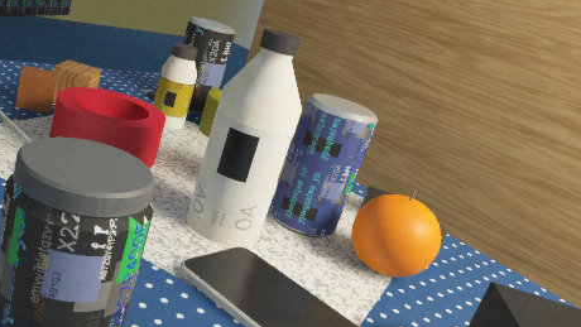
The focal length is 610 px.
Prompt: Where along the depth axis is the cube at pixel (37, 90), counting from the camera, in cm? Number only.
Response: 65.0

Prompt: the bottle at pixel (248, 145) or the spot at (38, 176) nearer to camera
Response: spot at (38, 176)

Prompt: Estimate how far from the lens the spot at (373, 285) is. Measure in cm. Number only.
Response: 52.6

Prompt: Could you check which is nearer to the camera, the spot at (236, 203) or the spot at (451, 190)?
Response: spot at (236, 203)

Prompt: Which one's further back, the spot at (550, 258) or the spot at (312, 160)?
Response: spot at (550, 258)

Prompt: depth of the spot at (125, 128)
Measure in cm. Number only.
Response: 56.0

